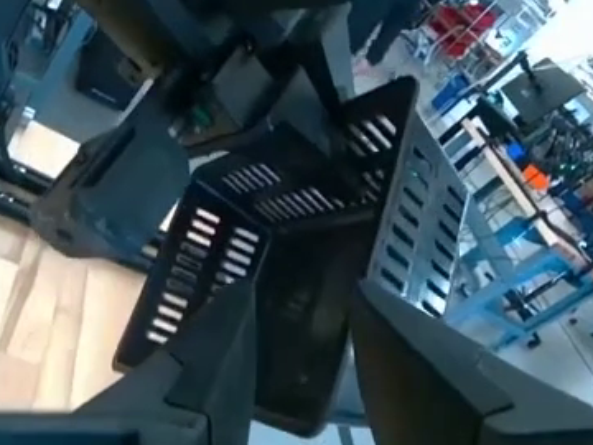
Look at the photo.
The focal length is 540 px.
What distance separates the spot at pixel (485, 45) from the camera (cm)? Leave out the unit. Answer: 458
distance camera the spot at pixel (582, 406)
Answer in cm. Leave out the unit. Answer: 7
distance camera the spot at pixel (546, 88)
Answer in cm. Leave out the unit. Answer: 342
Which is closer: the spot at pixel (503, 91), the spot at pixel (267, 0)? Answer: spot at pixel (267, 0)
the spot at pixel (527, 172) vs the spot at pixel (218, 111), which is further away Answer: spot at pixel (527, 172)
